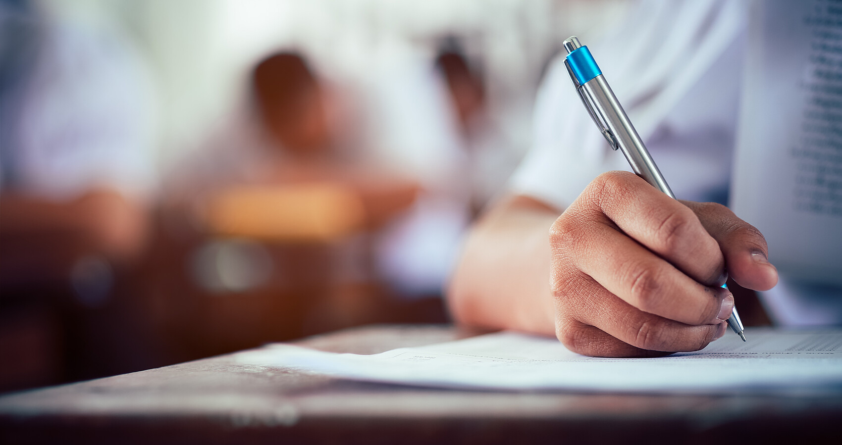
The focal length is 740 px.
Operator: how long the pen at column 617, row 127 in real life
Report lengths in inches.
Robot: 5.2
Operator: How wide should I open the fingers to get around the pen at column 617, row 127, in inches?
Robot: 0.4
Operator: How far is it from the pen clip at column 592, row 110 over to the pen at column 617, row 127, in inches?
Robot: 0.6
